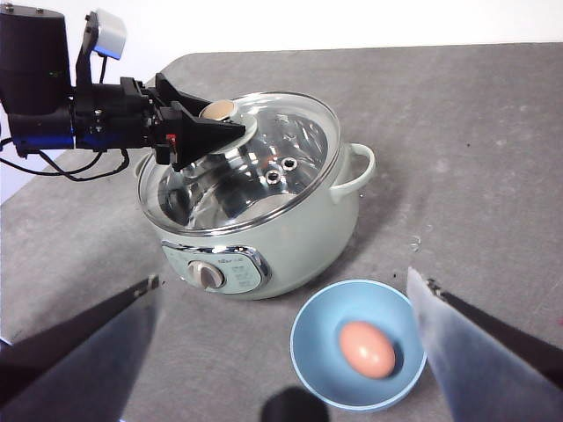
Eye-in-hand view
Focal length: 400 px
Horizontal alignment with the egg located at <366, 347> requires moving which way, left or right?
Answer: right
Operator check: the bowl located at <348, 301> left or right of TCP?
Answer: right
vertical offset, wrist-cam image, gripper line to the bowl located at <348, 301>
Round it.
Answer: 0.16 m down
